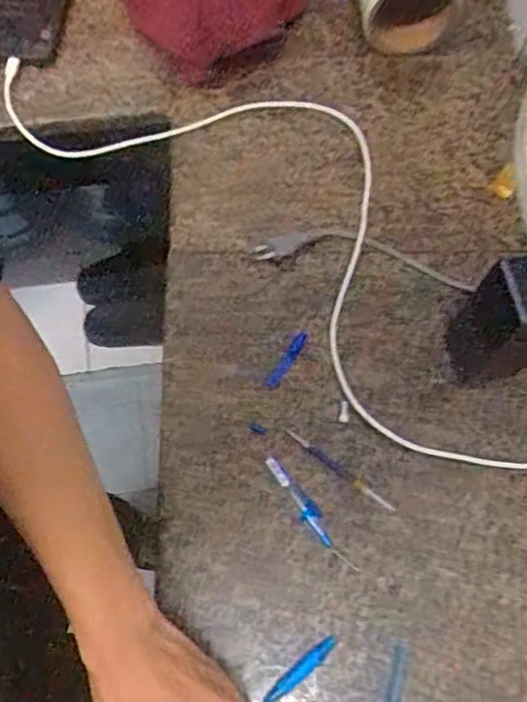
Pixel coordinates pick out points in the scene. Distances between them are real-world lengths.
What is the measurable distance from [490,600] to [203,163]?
0.461m

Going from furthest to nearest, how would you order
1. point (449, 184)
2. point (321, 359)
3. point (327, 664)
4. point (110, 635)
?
point (449, 184)
point (321, 359)
point (327, 664)
point (110, 635)

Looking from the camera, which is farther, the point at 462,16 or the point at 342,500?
the point at 462,16

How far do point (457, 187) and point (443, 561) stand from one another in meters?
0.345

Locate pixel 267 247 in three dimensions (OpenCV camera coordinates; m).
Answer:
(0.004, -0.091, 0.589)

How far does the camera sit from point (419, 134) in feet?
2.139

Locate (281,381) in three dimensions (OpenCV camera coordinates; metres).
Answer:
(0.015, 0.026, 0.555)

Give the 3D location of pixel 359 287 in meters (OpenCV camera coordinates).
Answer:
(0.085, -0.056, 0.588)

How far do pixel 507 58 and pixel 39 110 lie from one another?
470 millimetres

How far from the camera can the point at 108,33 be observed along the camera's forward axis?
2.252ft

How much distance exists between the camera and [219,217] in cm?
61.5

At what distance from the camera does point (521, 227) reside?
60.4cm

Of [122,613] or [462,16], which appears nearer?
[122,613]

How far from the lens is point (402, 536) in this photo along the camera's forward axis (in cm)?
51.0

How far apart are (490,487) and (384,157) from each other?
0.328m

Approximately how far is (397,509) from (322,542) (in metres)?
0.066

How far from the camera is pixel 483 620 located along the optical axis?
0.488m

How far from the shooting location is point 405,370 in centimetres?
56.1

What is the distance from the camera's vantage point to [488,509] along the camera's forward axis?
0.516 metres

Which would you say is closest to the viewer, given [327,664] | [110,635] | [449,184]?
[110,635]

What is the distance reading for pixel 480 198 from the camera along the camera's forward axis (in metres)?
0.625

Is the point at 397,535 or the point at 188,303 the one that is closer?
the point at 397,535

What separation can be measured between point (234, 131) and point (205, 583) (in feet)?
1.377
